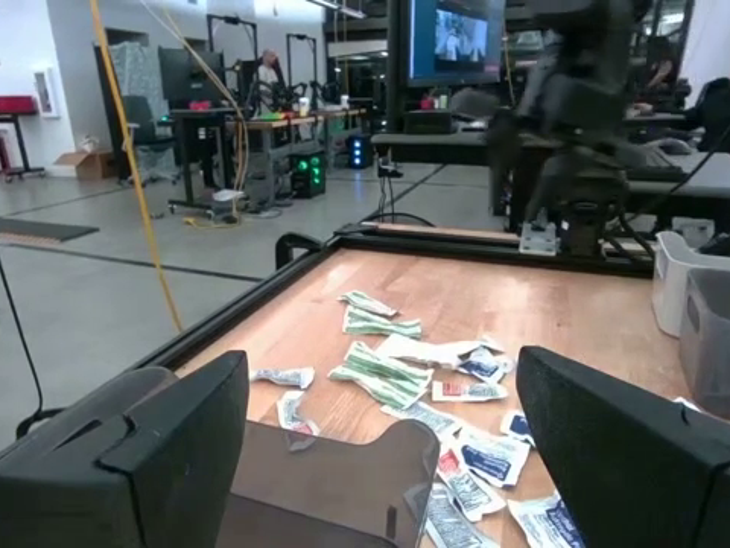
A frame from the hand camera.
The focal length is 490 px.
depth from camera for the surface at (592, 452)
(in metres) Just the number. -> 0.08
Give the depth of the surface at (330, 291) relative to the camera. (in metres) Just the number. -> 0.63
What's the depth to the surface at (28, 52) (metres)? Just the number. -> 4.61
Camera-to-surface at (28, 230) range (metres)? Just the number. -> 3.75
Which sits in front relative to the camera, the surface at (101, 302) or the surface at (72, 128)? -> surface at (101, 302)
How far does the surface at (82, 449) lie from the point of view of this shot (metres)? Just the number. -> 0.06
Give me the direct distance from the surface at (101, 302) to the surface at (28, 230). (in metres) Just the number. -> 1.78
